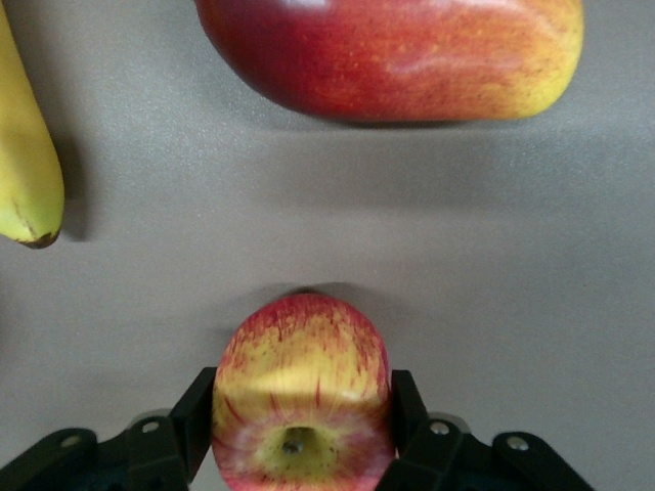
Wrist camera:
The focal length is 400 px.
Let me know the depth of the spot at pixel (111, 194). Use metres. Roughly is fine.

0.17m

Ranking the spot at pixel (420, 35) and the spot at pixel (10, 231) by distance from the camera, which comes out farther?

the spot at pixel (10, 231)

Find the distance between the spot at pixel (293, 65) and the spot at pixel (10, 231). Use metres. Roughly is fine.

0.12m

Pick the farther one: the spot at pixel (293, 65) or the spot at pixel (30, 171).

the spot at pixel (30, 171)

Give me the range from the camera to the spot at pixel (313, 263). Use metres. Roughly is fine.

0.17m

How far does the camera sit from the spot at pixel (609, 129), in metres? Roughly is fine.

0.16m

Give an estimate of the distance between the spot at pixel (420, 35) and the spot at pixel (111, 194). Use metres. Roughly is fine.

0.14m

For the log: distance between the spot at pixel (30, 171) and the spot at pixel (313, 263), in metres? Roughly is fine.

0.11m

